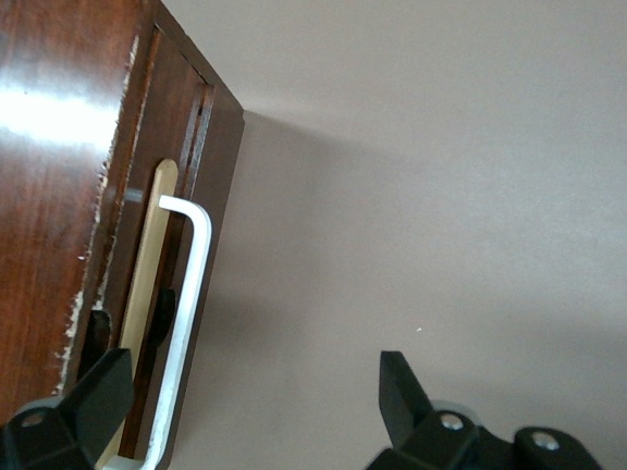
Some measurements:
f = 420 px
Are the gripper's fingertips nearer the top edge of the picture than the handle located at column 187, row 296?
no
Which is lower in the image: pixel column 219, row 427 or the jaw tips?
pixel column 219, row 427
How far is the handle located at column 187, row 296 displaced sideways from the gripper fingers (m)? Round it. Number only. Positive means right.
-0.04
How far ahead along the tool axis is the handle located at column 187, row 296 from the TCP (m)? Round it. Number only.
0.08
